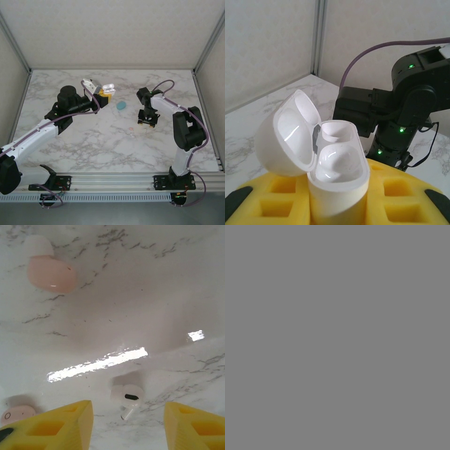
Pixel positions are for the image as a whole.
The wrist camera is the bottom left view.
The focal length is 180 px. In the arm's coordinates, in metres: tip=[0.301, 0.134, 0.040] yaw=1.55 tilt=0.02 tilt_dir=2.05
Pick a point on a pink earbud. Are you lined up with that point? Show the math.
Pink earbud: at (50, 272)
Where the gripper would land: (129, 372)
Offset right in the picture ≈ -0.033 m
Offset up in the picture ≈ 0.064 m
Picture right, in the arm's axes = (cos(yaw), sin(yaw)) = (cos(1.55), sin(1.55)) = (0.021, 1.000)
Picture up, in the arm's axes = (-sin(yaw), cos(yaw)) = (-1.000, 0.021)
Move = offset right × picture right + offset up × picture up = -0.033 × (0.021, 1.000) + 0.064 × (-1.000, 0.021) = (-0.065, -0.032) m
Goal = tip + move = (0.301, 0.134) + (-0.065, -0.032) = (0.236, 0.102) m
Length of the move = √((-0.065)² + (-0.032)²) = 0.072 m
Lined up (within 0.02 m)? 0.072 ≥ 0.02, so no
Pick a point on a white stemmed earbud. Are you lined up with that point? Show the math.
White stemmed earbud: at (128, 396)
Where the gripper would land: (129, 372)
Offset right in the picture ≈ -0.001 m
Offset up in the picture ≈ -0.014 m
Picture right, in the arm's axes = (cos(yaw), sin(yaw)) = (cos(1.55), sin(1.55)) = (0.021, 1.000)
Picture up, in the arm's axes = (-sin(yaw), cos(yaw)) = (-1.000, 0.021)
Move = offset right × picture right + offset up × picture up = -0.001 × (0.021, 1.000) + (-0.014) × (-1.000, 0.021) = (0.014, -0.001) m
Goal = tip + move = (0.301, 0.134) + (0.014, -0.001) = (0.315, 0.133) m
Length of the move = √(0.014² + (-0.001)²) = 0.014 m
Lined up (within 0.02 m)? 0.014 < 0.02, so yes
